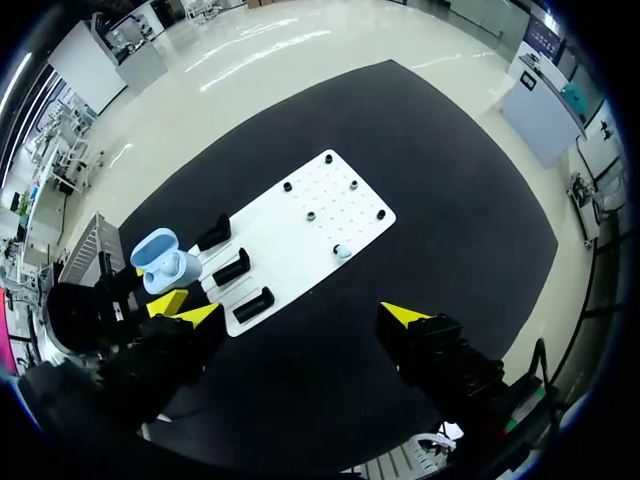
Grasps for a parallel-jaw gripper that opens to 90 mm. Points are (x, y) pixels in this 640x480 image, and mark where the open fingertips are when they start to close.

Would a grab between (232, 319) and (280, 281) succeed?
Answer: Yes

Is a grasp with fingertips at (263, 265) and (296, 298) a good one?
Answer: No

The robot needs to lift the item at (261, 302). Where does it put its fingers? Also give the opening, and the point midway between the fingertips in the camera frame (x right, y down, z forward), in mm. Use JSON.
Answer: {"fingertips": [[249, 293], [267, 319]], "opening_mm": 43, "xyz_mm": [-67, 98, 268]}

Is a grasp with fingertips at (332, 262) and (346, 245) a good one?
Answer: Yes

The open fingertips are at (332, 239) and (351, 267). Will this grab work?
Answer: Yes

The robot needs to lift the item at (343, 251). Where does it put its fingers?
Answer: [[330, 263], [348, 244]]

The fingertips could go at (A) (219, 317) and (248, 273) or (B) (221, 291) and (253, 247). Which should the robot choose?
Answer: B

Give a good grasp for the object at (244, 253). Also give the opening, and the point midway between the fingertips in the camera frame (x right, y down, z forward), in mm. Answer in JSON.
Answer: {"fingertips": [[230, 259], [244, 283]], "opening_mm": 42, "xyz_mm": [-99, 53, 284]}

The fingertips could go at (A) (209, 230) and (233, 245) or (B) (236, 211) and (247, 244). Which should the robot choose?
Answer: A

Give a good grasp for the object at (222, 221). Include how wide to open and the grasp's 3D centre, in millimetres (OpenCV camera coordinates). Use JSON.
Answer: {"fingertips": [[215, 221], [223, 255]], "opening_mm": 58, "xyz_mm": [-134, 7, 302]}

